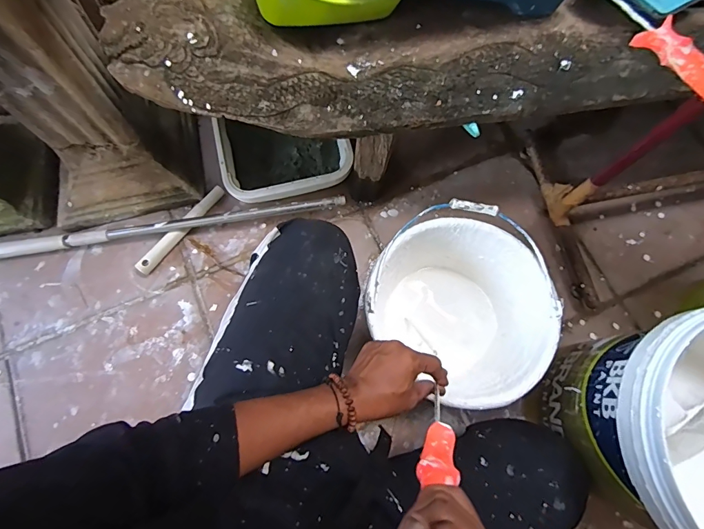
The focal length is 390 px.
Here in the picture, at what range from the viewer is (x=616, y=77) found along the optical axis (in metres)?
0.617

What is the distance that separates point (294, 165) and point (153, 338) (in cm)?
47.7

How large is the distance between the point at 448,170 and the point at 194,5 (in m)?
0.609

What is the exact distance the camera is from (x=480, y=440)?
1.949ft

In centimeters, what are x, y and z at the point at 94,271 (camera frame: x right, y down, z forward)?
(-56.9, 1.4, 83.5)

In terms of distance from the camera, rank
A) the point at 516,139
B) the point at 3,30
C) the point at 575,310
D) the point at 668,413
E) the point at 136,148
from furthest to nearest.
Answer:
the point at 516,139 > the point at 575,310 > the point at 136,148 > the point at 668,413 > the point at 3,30

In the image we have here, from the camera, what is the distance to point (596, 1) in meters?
0.616

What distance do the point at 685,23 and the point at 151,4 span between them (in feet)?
2.570

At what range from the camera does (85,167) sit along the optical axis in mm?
766

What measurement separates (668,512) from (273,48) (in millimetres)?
727

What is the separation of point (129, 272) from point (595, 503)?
0.998 m

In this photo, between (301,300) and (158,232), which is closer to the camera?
(301,300)

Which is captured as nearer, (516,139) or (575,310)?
(575,310)

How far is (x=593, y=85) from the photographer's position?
62.1 centimetres

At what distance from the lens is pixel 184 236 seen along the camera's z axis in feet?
2.778

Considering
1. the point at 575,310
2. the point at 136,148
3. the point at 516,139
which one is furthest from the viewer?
the point at 516,139

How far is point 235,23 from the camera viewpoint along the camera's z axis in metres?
0.514

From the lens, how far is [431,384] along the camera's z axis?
0.522m

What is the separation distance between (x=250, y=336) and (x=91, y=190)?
0.573 m

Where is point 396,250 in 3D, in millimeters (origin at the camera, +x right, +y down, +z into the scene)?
(71, -26, 649)

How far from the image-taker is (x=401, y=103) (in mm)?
603

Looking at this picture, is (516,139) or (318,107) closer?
(318,107)

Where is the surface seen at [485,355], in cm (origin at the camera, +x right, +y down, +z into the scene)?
(24.7, 16.8, 75.5)
